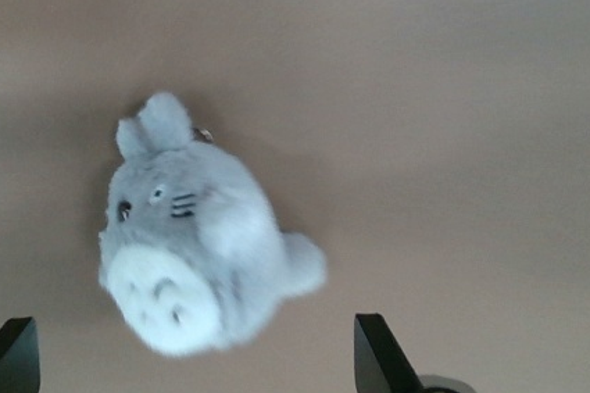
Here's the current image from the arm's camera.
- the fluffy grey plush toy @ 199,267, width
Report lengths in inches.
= 3.4
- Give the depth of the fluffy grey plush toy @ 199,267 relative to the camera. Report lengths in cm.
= 19.1
